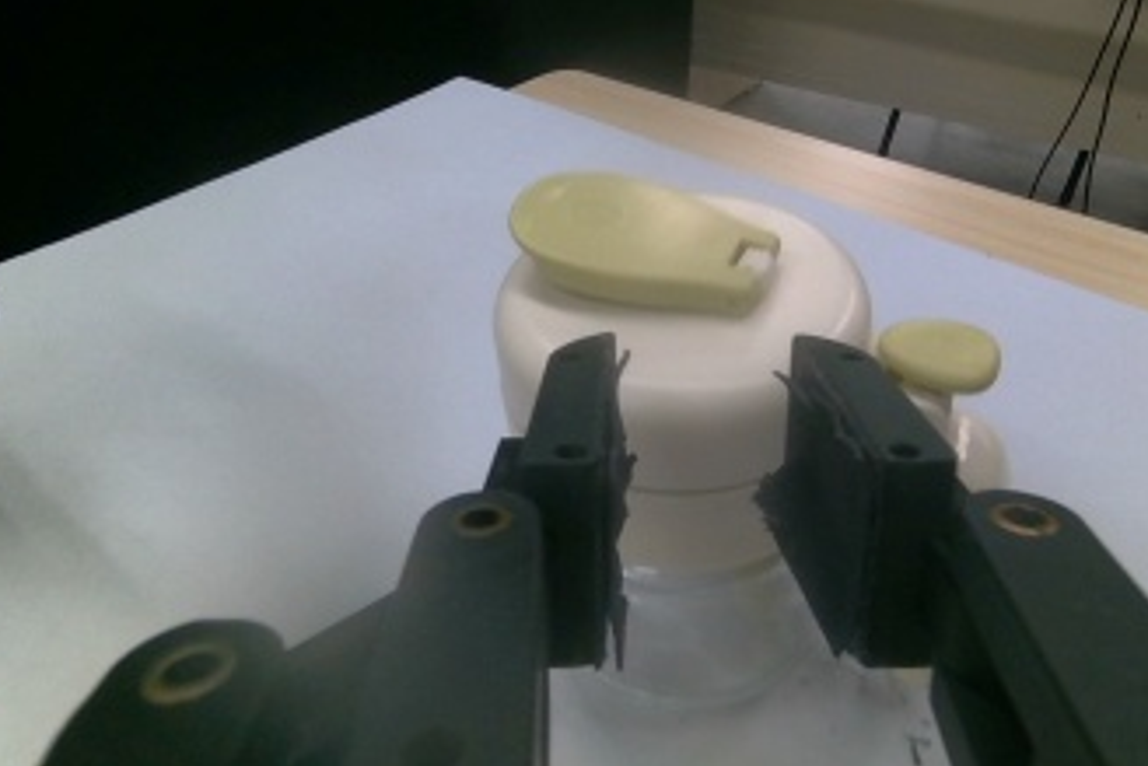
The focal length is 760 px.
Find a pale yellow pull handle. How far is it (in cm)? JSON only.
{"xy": [628, 243], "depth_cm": 15.1}
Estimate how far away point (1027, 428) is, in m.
0.27
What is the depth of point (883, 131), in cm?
169.7
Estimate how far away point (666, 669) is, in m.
0.19
